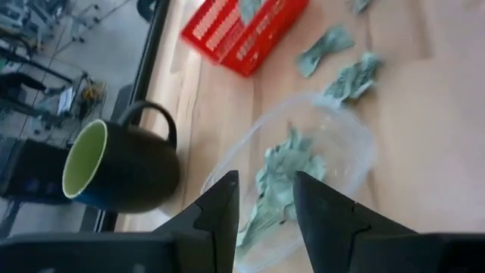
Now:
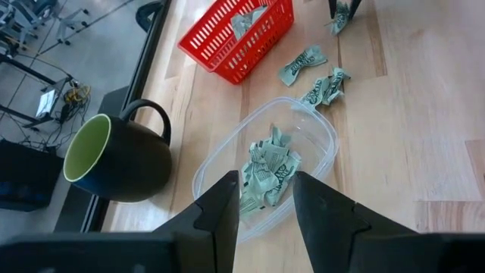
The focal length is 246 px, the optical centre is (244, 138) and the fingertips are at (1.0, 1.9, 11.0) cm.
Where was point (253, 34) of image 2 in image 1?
[263, 18]
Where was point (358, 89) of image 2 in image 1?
[396, 77]
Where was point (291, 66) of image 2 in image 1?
[309, 53]
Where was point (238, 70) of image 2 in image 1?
[247, 60]
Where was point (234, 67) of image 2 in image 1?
[243, 58]
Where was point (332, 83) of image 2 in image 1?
[362, 72]
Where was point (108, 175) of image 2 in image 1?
[110, 188]
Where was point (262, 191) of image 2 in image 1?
[281, 204]
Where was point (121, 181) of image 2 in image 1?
[124, 194]
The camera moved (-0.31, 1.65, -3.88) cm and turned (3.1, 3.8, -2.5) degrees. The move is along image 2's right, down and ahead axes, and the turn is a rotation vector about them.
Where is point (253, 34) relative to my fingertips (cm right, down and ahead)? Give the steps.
In image 1: (263, 18)
Lens distortion: small
Corrected for the turn = (263, 18) rotated by (-3.1, -3.8, 2.5) degrees = (251, 35)
Parallax in x = 251 - 253 = -2 px, too small to triangulate
Estimated depth ≈ 30.8 cm
Right of the camera = (x - centre x) × depth / focal length = (253 - 244) × 30.8 / 246 = 1.1 cm
Down from the camera = (y - centre y) × depth / focal length = (34 - 138) × 30.8 / 246 = -13.0 cm
From the fingertips = (right, down, depth) - fingertips = (1.1, -13.0, 30.8) - (1.0, 1.9, 11.0) = (0.1, -14.9, 19.8) cm
Between the fingers? no
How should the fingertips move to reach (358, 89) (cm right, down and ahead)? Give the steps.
In image 1: (396, 77)
Lens distortion: small
Corrected for the turn = (396, 77) rotated by (-3.1, -3.8, 2.5) degrees = (375, 99)
Parallax in x = 375 - 358 = 17 px
Pixels from centre = 375 - 244 = 131 px
Depth = (focal length × move right - pixels from centre × move ahead) / parallax = (246 × (-0.31) - 131 × (-3.88)) / 17 = (-76.26 - (-508.28)) / 17 = 432.02 / 17 = 25.4 cm
Right of the camera = (x - centre x) × depth / focal length = (358 - 244) × 25.4 / 246 = 11.8 cm
Down from the camera = (y - centre y) × depth / focal length = (89 - 138) × 25.4 / 246 = -5.1 cm
From the fingertips = (right, down, depth) - fingertips = (11.8, -5.1, 25.4) - (1.0, 1.9, 11.0) = (10.8, -7.0, 14.4) cm
Between the fingers? no
